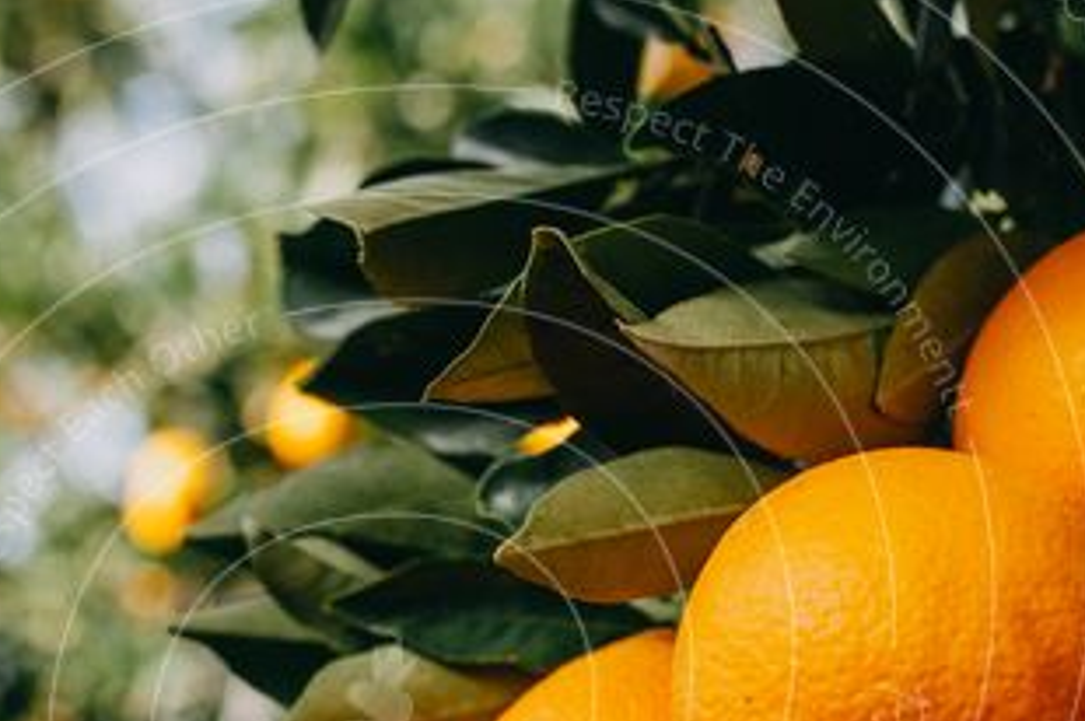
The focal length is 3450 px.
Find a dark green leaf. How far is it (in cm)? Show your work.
Position in the image: (477, 617)
Opposite edges: (344, 600), (621, 635)
Size in the image = sqrt((621 - 344)^2 + (635 - 600)^2) = 279 px
Actual size ≈ 5.1 cm
Distance from the camera = focal length * actual size / size in the image = 3450 * 5.1 / 279 = 63.1 cm
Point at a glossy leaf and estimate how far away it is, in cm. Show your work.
Position in the image: (631, 526)
Opposite edges: (502, 565), (775, 477)
Size in the image = sqrt((775 - 502)^2 + (565 - 477)^2) = 287 px
Actual size ≈ 4.8 cm
Distance from the camera = focal length * actual size / size in the image = 3450 * 4.8 / 287 = 57.7 cm
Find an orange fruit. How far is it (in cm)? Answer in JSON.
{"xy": [915, 691], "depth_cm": 53.9}
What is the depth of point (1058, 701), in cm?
53.5
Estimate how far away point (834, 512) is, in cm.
54.6
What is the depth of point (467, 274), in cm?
61.8
